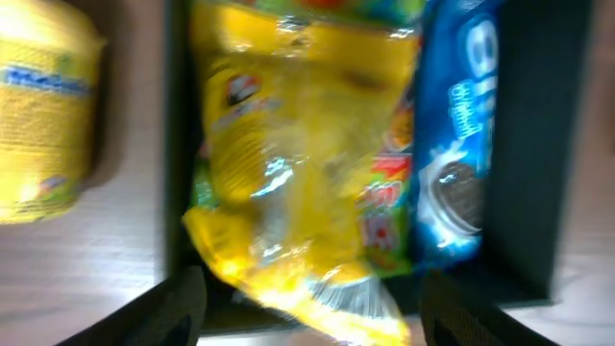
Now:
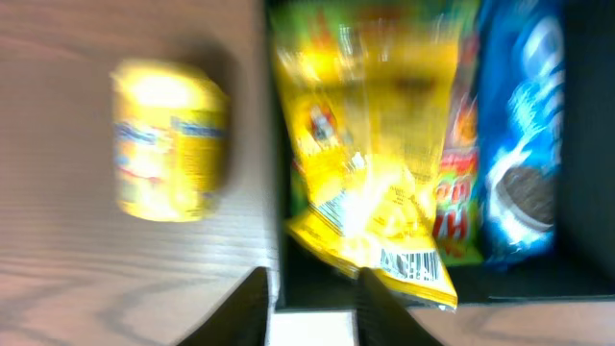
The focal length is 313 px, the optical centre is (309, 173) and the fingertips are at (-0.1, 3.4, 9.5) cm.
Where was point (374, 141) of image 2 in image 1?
[311, 129]
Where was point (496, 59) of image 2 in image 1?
[437, 53]
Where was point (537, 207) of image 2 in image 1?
[470, 209]
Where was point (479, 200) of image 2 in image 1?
[407, 207]
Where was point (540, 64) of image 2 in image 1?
[478, 66]
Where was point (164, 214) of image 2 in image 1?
out of view
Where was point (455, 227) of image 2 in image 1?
[383, 235]
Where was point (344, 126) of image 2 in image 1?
[274, 108]
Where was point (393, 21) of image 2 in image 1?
[341, 1]
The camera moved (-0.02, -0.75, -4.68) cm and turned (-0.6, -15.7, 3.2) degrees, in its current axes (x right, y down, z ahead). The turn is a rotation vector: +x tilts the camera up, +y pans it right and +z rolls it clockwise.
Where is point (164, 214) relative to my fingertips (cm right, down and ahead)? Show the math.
Match in image 1: out of view, so can't triangulate
Depth by eye ≈ 19.4 cm
Right of the camera = (x − centre x) × depth ÷ focal length = (164 − 309) × 19.4 ÷ 313 = -9.0 cm
Down from the camera = (y − centre y) × depth ÷ focal length = (214 − 173) × 19.4 ÷ 313 = 2.5 cm
Offset = (right, down, depth) − fingertips = (-9.0, 2.5, 19.4) − (-0.1, 3.4, 9.5) = (-8.9, -0.9, 9.9) cm
Between the fingers? no
